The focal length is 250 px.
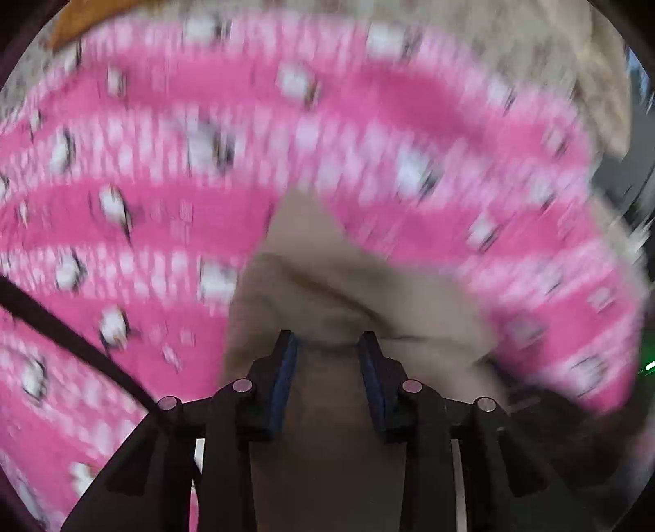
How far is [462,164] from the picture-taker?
0.206 meters

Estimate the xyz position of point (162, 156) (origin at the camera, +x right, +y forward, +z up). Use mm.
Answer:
(-139, 161, 100)

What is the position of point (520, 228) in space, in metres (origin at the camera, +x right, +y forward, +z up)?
(0.242, 0.243, 0.058)

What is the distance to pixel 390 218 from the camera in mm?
219

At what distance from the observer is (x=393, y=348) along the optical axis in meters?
0.125

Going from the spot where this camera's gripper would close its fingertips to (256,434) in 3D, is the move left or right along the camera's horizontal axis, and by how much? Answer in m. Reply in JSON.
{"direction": "left", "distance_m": 0.022}

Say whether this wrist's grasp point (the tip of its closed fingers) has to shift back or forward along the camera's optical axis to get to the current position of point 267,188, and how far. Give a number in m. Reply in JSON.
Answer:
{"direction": "forward", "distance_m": 0.057}

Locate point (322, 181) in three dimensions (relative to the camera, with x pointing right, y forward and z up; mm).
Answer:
(-4, 195, 76)

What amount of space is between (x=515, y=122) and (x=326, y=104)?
254 mm

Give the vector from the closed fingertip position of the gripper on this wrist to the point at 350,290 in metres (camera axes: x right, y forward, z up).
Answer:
(0.013, 0.005, 0.026)

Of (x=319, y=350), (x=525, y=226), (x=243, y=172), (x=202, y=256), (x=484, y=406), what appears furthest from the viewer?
(x=525, y=226)

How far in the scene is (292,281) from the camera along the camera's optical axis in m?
0.138

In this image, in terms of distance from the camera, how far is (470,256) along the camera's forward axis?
24.5 cm

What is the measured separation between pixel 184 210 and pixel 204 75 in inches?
4.67

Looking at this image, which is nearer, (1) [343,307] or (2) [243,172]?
(1) [343,307]

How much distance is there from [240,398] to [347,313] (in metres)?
0.075

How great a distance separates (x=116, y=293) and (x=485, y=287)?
0.367 meters

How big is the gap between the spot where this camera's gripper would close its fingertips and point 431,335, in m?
0.059

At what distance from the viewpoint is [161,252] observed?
0.639ft

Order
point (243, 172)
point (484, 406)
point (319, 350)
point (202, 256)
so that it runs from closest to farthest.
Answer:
1. point (484, 406)
2. point (319, 350)
3. point (243, 172)
4. point (202, 256)

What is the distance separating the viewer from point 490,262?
24.4 cm

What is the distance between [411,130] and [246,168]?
0.150 metres

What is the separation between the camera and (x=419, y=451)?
0.051 m

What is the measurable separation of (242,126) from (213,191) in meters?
0.058

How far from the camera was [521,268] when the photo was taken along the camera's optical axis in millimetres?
240

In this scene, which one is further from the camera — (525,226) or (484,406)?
(525,226)

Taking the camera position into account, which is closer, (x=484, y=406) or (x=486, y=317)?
(x=484, y=406)
